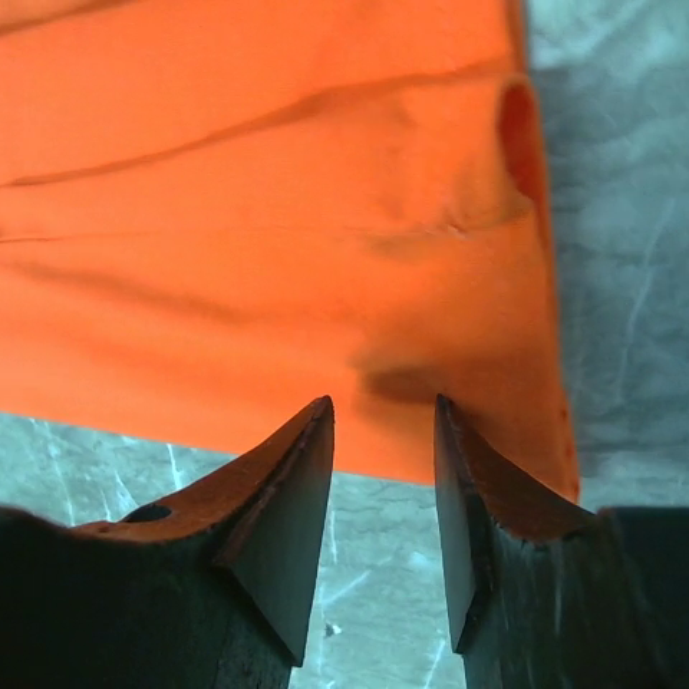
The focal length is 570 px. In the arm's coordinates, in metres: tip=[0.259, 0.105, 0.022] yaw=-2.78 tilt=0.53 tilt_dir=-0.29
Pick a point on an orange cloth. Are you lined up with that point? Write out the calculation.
Orange cloth: pixel (216, 214)
Where the gripper would land: (395, 394)
Offset right in the picture ≈ -0.049 m
Offset up in the picture ≈ 0.046 m
Picture right, in the arm's axes = (cos(yaw), sin(yaw)) = (cos(-2.78), sin(-2.78)) = (-0.935, -0.354)
Picture up, in the arm's axes = (-sin(yaw), cos(yaw)) = (0.354, -0.935)
Move = offset right × picture right + offset up × picture up = -0.049 × (-0.935, -0.354) + 0.046 × (0.354, -0.935) = (0.062, -0.026) m
Target = tip + move = (0.259, 0.105) + (0.062, -0.026) = (0.321, 0.079) m
Length of the move = √(0.062² + (-0.026)²) = 0.067 m
Lined up (within 0.02 m)? 0.067 ≥ 0.02, so no
